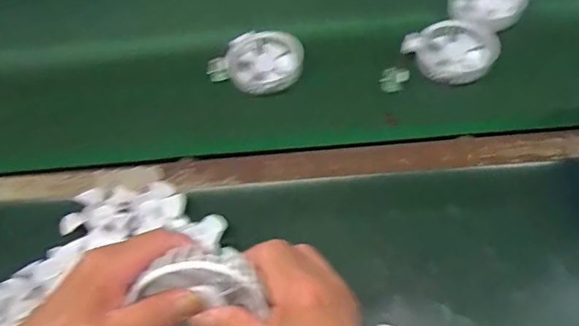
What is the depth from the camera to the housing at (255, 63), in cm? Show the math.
Edges: (208, 63), (304, 63)
True size across the line of sight ≈ 12.8 cm
Size in pixels = 304 - 208 = 96 px
Focal length ≈ 470 px
Distance = focal length × true size / size in pixels = 470 × 12.8 / 96 = 62.7 cm
